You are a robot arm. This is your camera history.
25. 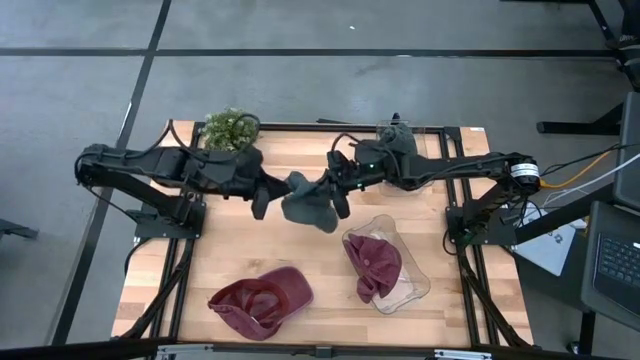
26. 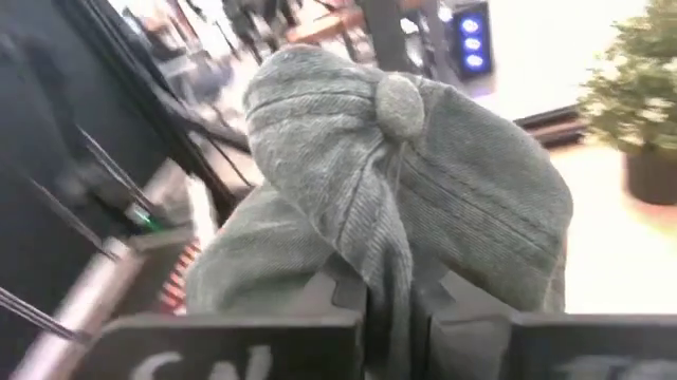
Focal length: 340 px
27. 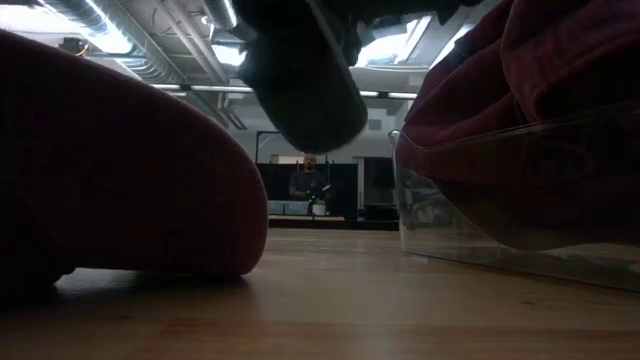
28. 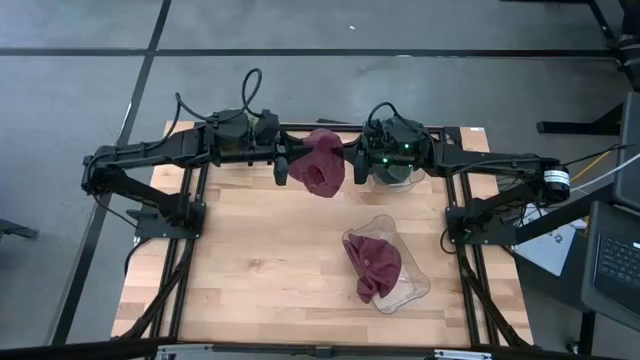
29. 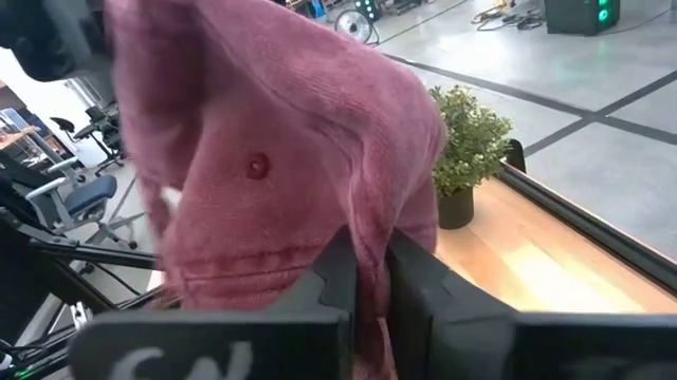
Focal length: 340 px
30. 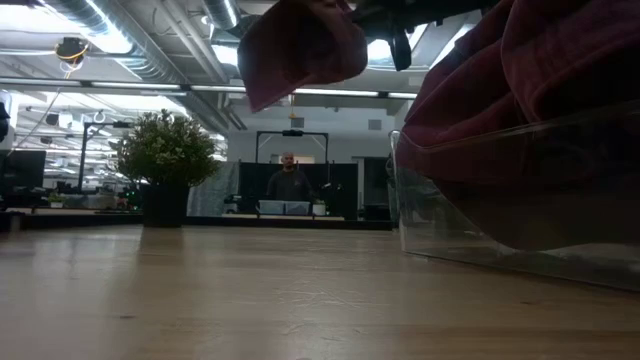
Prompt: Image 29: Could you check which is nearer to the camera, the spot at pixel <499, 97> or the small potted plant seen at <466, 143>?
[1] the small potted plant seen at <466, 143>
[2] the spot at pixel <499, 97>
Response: 1

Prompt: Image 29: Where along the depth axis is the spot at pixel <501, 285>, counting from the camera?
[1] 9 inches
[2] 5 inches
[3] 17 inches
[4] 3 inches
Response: 3

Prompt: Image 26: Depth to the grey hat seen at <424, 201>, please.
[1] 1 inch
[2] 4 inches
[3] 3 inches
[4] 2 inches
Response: 2

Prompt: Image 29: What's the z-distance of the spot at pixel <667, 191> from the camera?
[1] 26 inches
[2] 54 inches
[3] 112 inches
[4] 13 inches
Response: 2

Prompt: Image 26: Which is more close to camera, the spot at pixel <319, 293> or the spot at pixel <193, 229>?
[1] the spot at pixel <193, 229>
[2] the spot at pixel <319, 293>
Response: 2

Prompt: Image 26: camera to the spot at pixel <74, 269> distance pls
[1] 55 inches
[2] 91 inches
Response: 2

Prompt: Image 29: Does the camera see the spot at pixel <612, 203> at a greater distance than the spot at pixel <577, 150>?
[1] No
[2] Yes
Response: 1

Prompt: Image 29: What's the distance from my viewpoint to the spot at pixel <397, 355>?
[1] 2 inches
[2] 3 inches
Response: 2

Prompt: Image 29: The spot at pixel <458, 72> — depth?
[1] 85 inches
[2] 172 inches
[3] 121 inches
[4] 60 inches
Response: 3

